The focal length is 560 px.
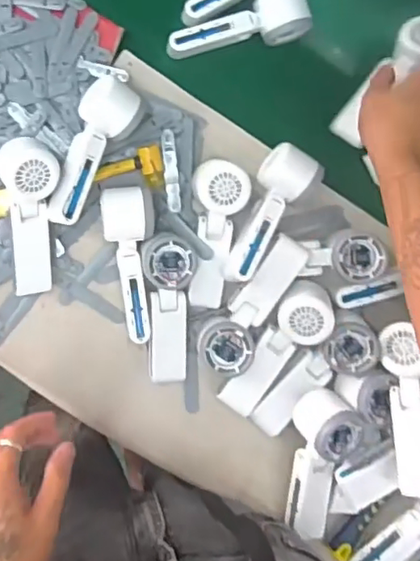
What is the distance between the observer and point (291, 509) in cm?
69.9

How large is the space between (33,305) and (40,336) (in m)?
0.04

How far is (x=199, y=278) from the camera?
2.118 ft

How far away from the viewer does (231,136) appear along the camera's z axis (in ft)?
2.15

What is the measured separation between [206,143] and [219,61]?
5.86 inches

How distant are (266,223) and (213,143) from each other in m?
0.12

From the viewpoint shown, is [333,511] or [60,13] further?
[333,511]

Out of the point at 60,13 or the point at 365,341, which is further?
the point at 365,341

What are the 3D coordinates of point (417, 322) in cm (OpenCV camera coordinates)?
(15.4, 2.8, 46.6)

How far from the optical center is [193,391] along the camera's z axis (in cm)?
68.8

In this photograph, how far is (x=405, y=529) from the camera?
713 mm

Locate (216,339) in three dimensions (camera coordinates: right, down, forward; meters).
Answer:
(0.005, 0.060, 0.633)

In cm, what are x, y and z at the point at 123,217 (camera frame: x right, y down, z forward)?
(-9.5, -6.8, 60.4)

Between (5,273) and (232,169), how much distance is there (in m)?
0.28

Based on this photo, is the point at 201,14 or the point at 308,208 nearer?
the point at 201,14

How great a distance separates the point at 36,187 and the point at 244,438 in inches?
14.78

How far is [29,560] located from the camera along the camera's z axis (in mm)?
445

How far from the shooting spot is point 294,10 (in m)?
0.62

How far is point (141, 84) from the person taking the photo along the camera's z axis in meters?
0.61

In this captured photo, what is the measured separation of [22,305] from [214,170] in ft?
0.87

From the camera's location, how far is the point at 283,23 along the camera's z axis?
625 millimetres
